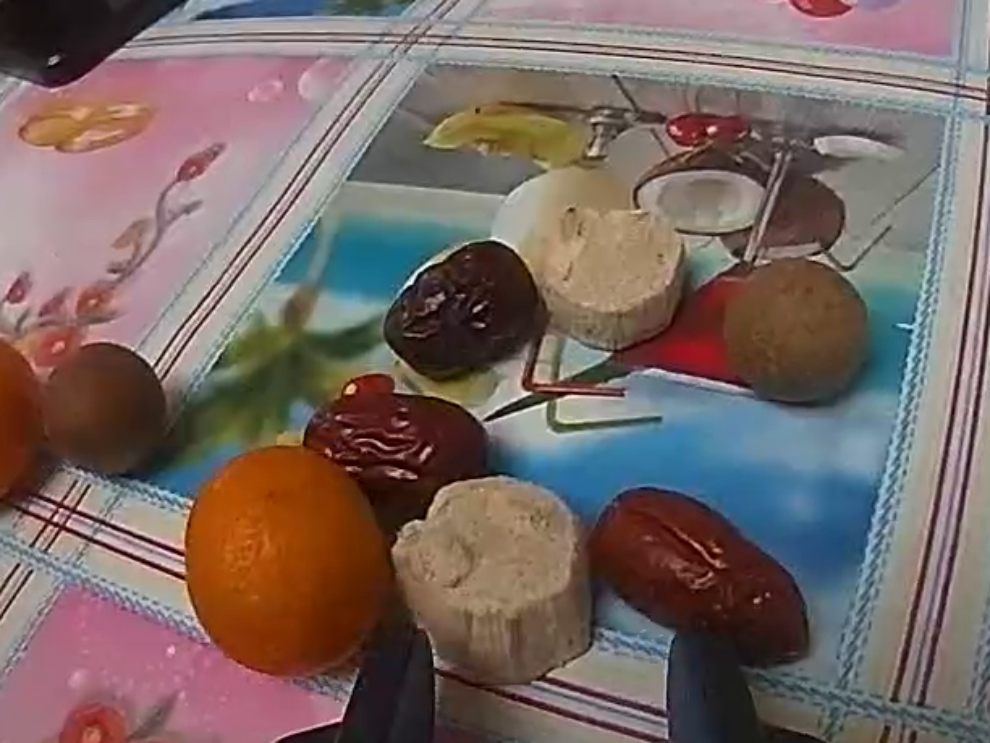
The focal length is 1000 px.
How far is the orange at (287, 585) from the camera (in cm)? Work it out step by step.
Real span ≈ 3.1 cm
Opposite edges: (287, 445), (287, 675)
Span in the image = 675 - 445 = 230 px
Depth = focal length * real span / span in the image = 1000 * 3.1 / 230 = 13.5 cm
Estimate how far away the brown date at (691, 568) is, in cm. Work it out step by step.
Real span ≈ 3.2 cm
Opposite edges: (597, 521), (808, 626)
Span in the image = sqrt((808 - 597)^2 + (626 - 521)^2) = 236 px
Depth = focal length * real span / span in the image = 1000 * 3.2 / 236 = 13.6 cm
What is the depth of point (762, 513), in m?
0.14
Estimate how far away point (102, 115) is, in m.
0.26
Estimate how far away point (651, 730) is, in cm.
12.7
